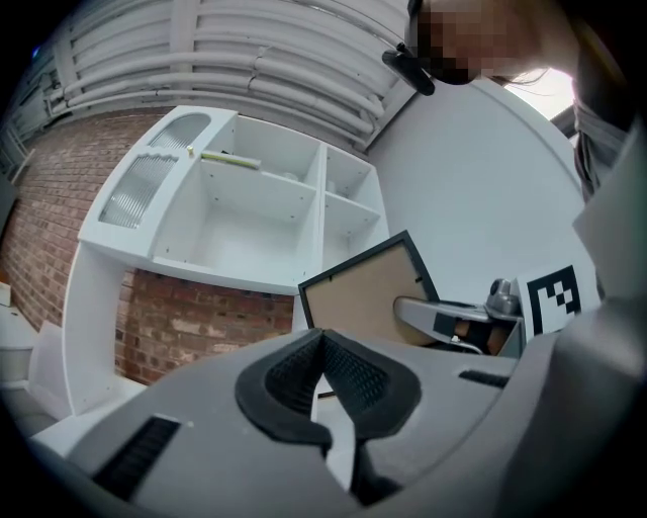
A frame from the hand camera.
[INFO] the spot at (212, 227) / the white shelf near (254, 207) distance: 7.3 inches
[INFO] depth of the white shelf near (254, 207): 22.5 inches
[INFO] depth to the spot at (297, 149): 24.7 inches
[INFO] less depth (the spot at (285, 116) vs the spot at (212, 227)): The spot at (212, 227)
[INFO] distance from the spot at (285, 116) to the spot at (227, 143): 32.7 inches
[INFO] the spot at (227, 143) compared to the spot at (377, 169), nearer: The spot at (227, 143)
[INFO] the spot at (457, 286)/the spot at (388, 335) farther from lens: The spot at (457, 286)
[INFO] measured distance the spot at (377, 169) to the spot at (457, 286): 46.2 inches
